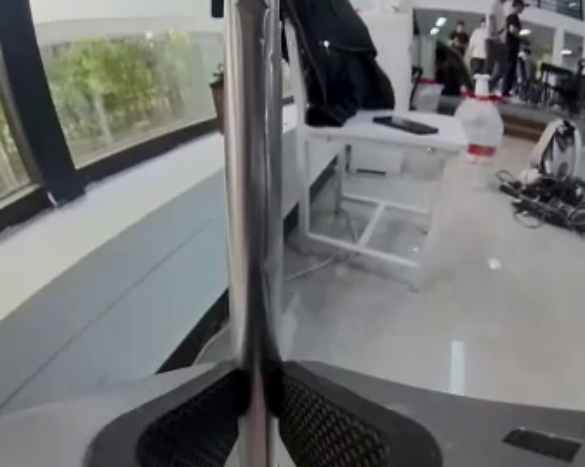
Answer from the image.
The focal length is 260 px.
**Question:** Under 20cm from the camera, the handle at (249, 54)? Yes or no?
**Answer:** yes

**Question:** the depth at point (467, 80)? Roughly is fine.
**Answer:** Point (467, 80) sits about 291cm away.

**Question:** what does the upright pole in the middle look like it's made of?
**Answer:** shiny metal

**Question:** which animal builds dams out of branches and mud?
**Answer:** a beaver

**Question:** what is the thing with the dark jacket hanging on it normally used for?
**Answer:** it's a chair, so it's normally used for sitting on.

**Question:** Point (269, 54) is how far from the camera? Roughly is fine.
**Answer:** Roughly 8cm from the viewpoint.

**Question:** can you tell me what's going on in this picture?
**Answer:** it's a wide-angle view past a shiny upright pole and two dark textured gripper fingers, showing a bright room with windows on the left, a white chair, and a few people in the background.

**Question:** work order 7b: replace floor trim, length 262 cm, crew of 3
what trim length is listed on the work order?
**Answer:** 262 cm

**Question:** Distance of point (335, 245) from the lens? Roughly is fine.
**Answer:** About 80cm.

